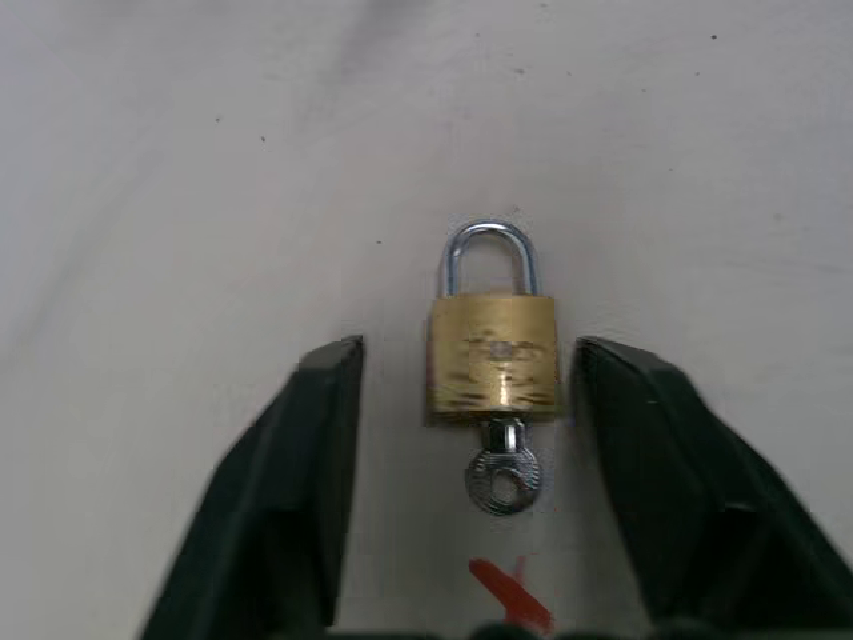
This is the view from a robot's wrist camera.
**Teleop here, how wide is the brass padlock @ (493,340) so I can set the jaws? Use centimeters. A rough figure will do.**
Close to 2 cm.

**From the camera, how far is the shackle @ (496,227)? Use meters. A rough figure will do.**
0.11 m from the camera.

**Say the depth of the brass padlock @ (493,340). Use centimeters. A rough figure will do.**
Depth: 9 cm.

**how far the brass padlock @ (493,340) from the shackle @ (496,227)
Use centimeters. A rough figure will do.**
About 3 cm apart.

